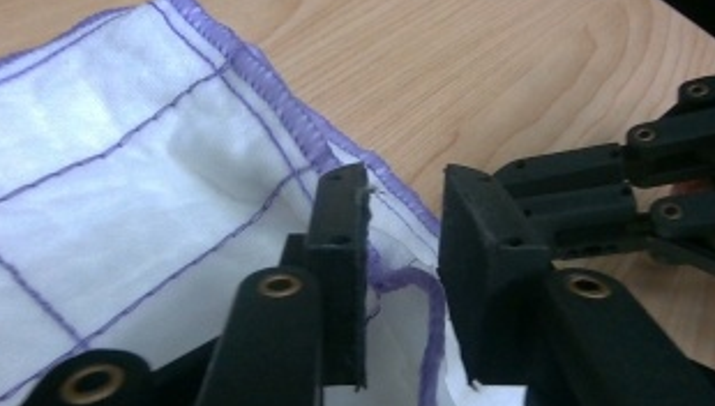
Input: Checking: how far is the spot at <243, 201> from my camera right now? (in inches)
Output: The spot at <243, 201> sits about 5.7 inches away.
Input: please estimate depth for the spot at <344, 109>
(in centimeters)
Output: Somewhere near 18.9 centimeters.
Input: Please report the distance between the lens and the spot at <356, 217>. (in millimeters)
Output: Close to 85 millimeters.
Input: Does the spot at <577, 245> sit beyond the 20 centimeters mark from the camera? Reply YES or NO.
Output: NO
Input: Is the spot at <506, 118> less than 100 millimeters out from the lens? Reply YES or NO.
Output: NO
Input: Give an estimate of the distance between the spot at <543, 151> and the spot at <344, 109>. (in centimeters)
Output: Roughly 8.6 centimeters in a straight line.
